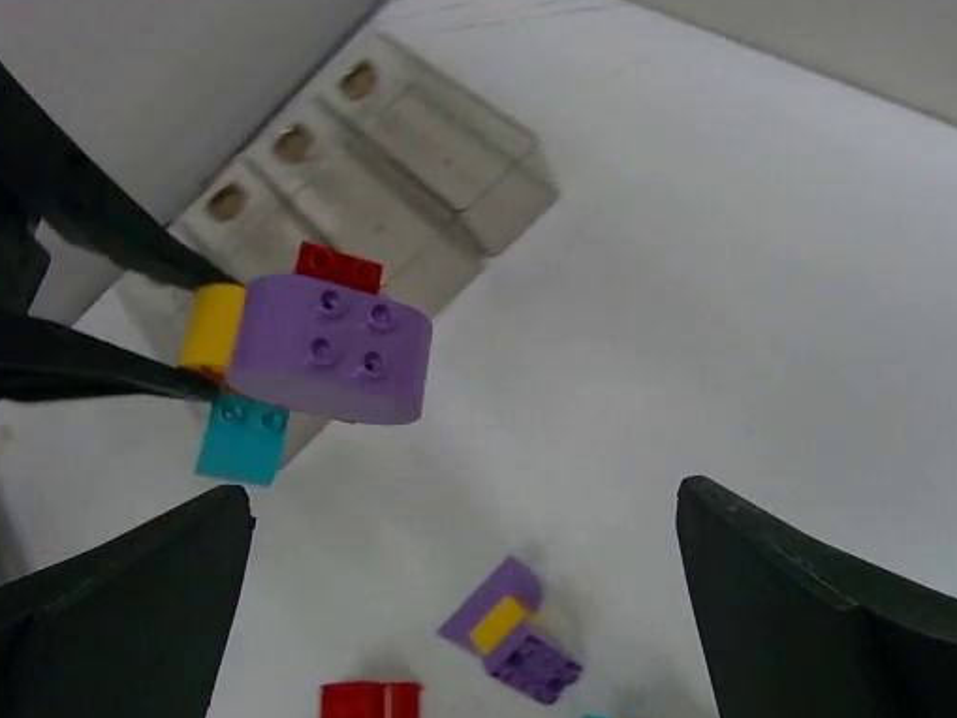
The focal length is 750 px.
If paint floods the photo upward from the bottom, does the teal lego at x=245, y=433 stay clear of it longer than the red lego at x=328, y=264?
(A) yes
(B) no
=> B
If the image is covered over from the top downward, is the teal lego at x=245, y=433 hidden before the red lego at x=328, y=264?
(A) yes
(B) no
=> B
Which vertical line of a 3x3 composition grid lies farther from the purple brick at x=324, y=348: left or right?
(A) left
(B) right
=> B
If this photo were rotated 90 degrees clockwise, would the red lego at x=328, y=264 end up nearer the bottom or top?
(A) top
(B) bottom
=> A
